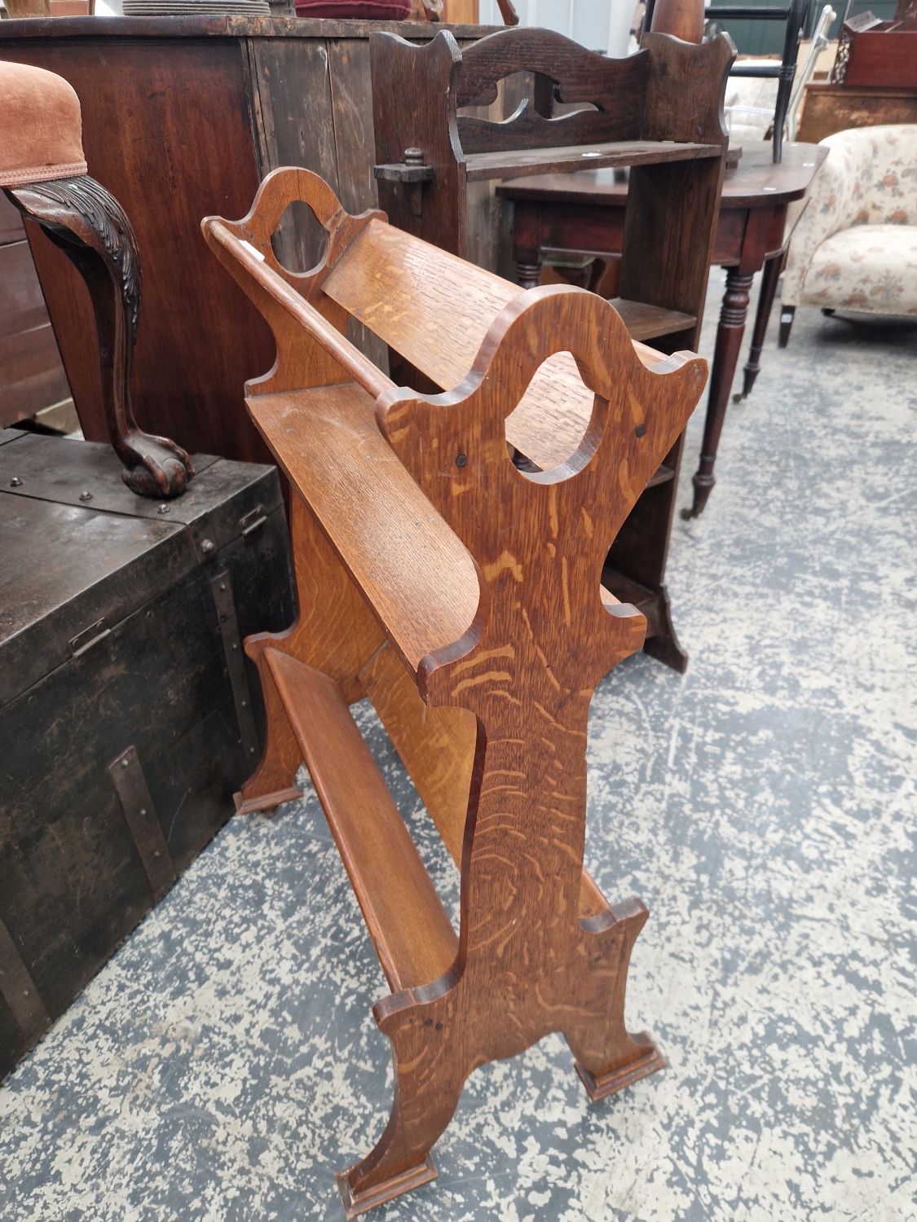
<question>Is the ball and claw foot at <154, 466> further back in the scene than the pierced oval cutout at <552, 415>? Yes or no?</question>
<answer>yes</answer>
<question>What is the distance between the camera and point <506, 733>?</question>
<answer>30.2 in</answer>
<question>Can you measure the pierced oval cutout at <552, 415> to the ball and claw foot at <154, 466>?</question>
<answer>22.8 in</answer>
<question>What's the z-distance of point <251, 912> from the camera?</question>
<answer>47.2 in</answer>
